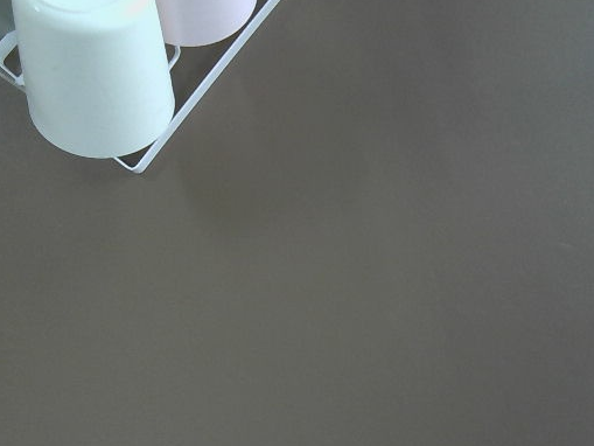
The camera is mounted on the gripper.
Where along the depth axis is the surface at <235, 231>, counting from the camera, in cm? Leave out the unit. 37.4
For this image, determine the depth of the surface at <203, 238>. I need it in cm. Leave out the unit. 37.3
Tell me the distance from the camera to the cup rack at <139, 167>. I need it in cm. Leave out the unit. 37.4
